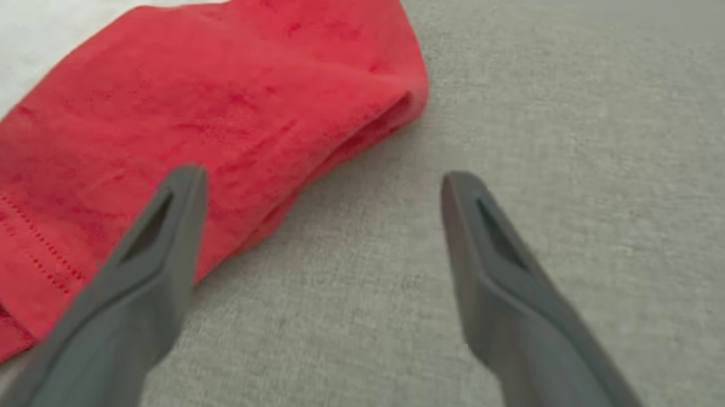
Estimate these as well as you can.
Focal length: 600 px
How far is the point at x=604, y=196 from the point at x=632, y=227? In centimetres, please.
About 1.5 centimetres apart.
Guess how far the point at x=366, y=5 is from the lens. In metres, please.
Around 0.221 metres.
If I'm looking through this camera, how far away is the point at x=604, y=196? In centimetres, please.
Somewhere near 19.8 centimetres.
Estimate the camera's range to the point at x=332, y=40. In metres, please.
Around 0.207 metres.
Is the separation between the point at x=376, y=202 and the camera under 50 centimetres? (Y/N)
Y
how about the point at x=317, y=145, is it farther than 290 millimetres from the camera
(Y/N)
N
